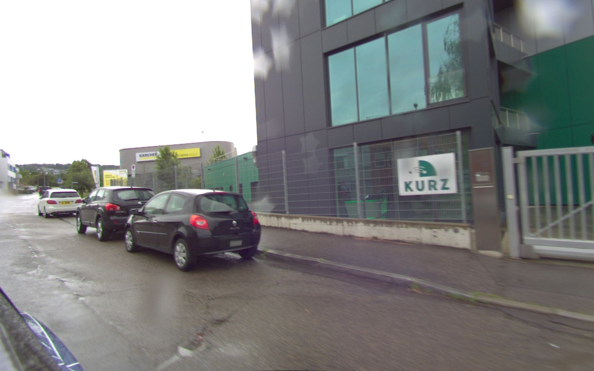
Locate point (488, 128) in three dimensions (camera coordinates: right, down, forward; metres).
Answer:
(6.15, -1.72, 9.70)

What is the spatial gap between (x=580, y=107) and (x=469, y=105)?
34.6ft

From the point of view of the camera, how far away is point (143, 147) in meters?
55.2

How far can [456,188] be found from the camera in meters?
6.59

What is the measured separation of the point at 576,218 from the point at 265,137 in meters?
11.9

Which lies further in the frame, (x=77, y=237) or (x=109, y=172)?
(x=109, y=172)

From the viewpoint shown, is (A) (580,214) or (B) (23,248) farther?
(B) (23,248)

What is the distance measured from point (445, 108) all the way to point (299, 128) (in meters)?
6.04

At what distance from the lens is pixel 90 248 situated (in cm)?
854

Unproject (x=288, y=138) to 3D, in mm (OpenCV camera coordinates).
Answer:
(-170, -2053, 14350)

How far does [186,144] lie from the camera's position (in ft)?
177

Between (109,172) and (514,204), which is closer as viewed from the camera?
(514,204)

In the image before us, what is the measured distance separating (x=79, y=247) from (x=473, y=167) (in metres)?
9.39

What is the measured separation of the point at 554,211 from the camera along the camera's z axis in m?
5.82

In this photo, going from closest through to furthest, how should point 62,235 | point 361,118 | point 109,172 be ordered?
point 62,235 < point 361,118 < point 109,172

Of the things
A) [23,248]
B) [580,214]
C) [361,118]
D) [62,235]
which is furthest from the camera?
[361,118]

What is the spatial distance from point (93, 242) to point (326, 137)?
9071 mm

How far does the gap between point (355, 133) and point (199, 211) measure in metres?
8.29

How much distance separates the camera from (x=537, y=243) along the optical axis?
591 centimetres

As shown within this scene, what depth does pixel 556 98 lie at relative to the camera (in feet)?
54.0

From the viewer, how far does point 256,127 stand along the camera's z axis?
1546cm

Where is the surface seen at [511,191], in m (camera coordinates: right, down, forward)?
(4.37, 0.13, 6.15)

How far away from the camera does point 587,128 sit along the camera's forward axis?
15.4 m
